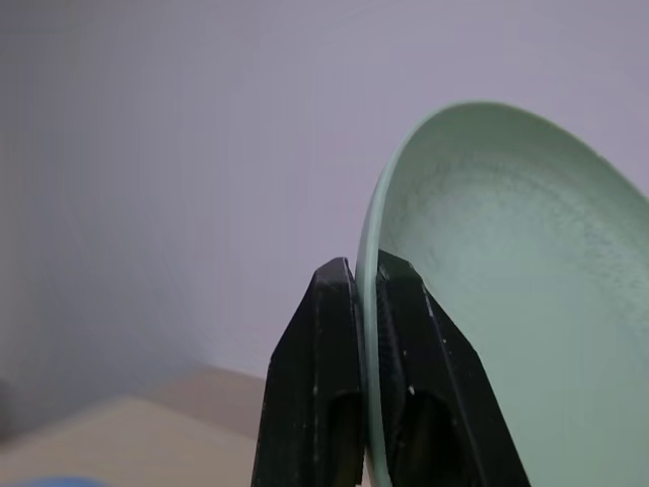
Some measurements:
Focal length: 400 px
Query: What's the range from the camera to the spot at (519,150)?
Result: 161mm
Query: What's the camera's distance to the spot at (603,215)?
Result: 180mm
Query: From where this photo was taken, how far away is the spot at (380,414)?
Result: 66mm
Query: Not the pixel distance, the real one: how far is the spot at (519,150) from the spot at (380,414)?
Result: 136mm
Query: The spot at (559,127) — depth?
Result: 162mm
